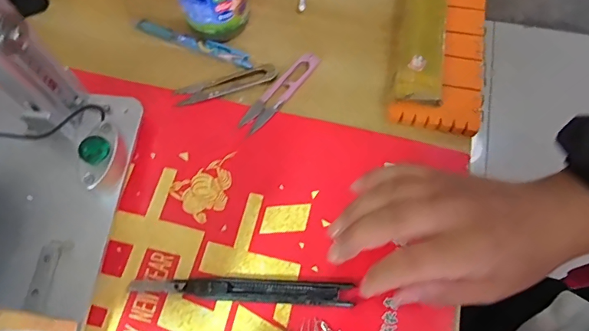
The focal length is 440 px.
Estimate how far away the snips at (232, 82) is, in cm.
41.9
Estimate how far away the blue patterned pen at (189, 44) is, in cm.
43.9
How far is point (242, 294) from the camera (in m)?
0.333
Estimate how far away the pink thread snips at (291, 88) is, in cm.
41.7
